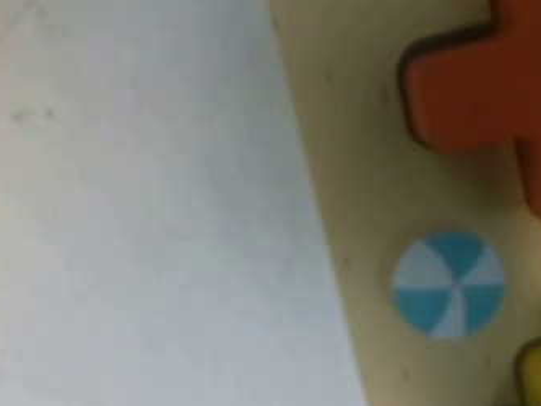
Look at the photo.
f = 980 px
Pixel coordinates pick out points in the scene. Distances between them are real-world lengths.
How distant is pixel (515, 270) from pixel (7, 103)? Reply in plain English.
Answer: Estimated: 0.062 m.
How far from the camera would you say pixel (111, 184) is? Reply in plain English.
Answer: Around 0.117 m.
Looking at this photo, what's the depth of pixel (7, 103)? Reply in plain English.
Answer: It's roughly 0.116 m from the lens.
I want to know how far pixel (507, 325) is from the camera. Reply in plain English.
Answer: Depth: 0.116 m.
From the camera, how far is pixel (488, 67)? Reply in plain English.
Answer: 0.105 m or so.
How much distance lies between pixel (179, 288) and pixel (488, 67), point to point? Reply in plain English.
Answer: Approximately 0.045 m.
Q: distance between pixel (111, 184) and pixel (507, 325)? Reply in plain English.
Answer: I get 0.050 m.
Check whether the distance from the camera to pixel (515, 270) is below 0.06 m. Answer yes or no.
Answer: no
